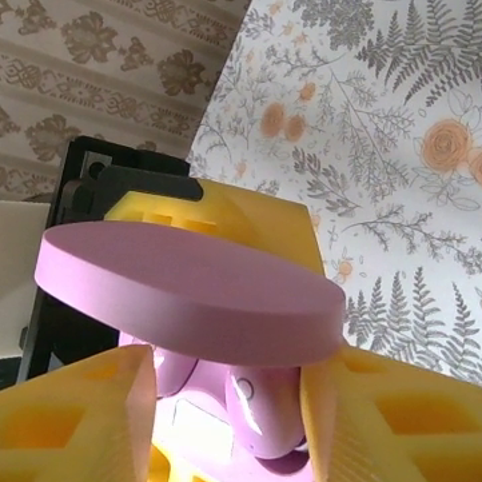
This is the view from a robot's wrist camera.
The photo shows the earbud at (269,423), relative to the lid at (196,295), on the right.
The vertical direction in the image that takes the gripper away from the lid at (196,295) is down.
